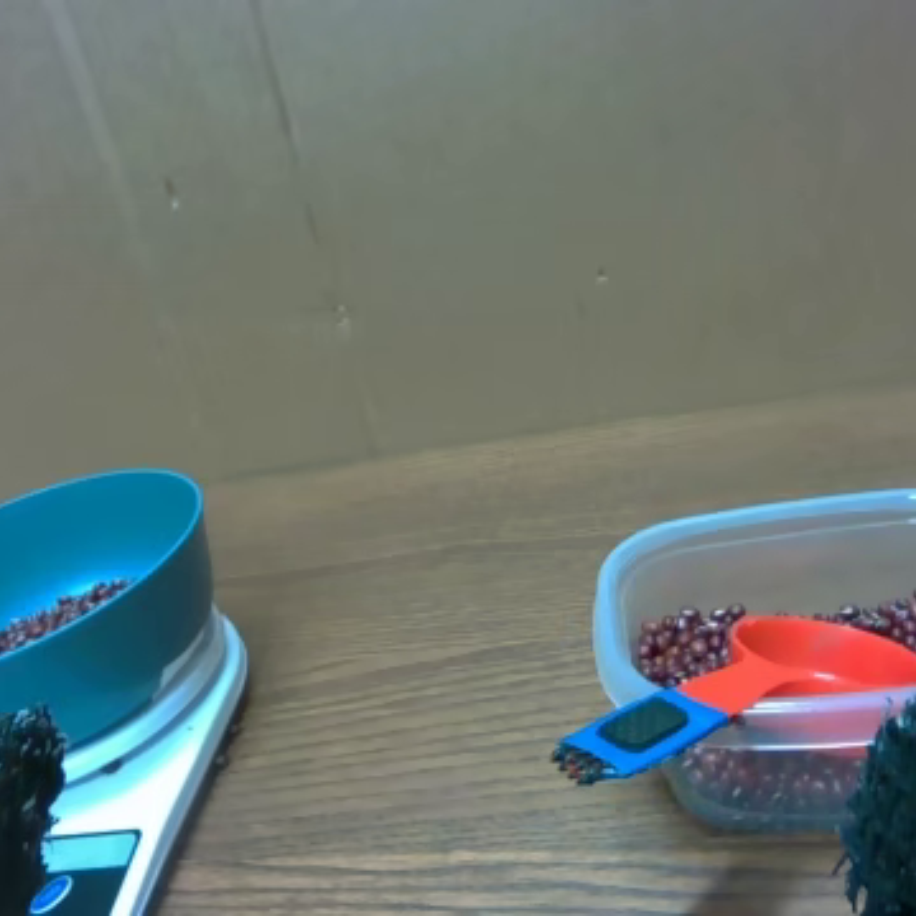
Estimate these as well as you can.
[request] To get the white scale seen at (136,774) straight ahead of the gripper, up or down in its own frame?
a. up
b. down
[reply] b.
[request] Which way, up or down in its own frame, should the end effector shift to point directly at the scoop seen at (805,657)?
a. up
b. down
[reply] b.
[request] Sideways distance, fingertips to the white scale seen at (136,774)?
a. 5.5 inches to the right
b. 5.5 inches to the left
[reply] b.
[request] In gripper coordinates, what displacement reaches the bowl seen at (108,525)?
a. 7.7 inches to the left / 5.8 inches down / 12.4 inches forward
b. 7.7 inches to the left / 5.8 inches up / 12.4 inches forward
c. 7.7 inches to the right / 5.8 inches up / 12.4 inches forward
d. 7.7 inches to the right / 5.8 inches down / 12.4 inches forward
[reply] a.
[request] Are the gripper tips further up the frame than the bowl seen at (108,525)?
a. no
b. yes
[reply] a.
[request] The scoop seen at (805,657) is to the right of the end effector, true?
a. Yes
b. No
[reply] a.
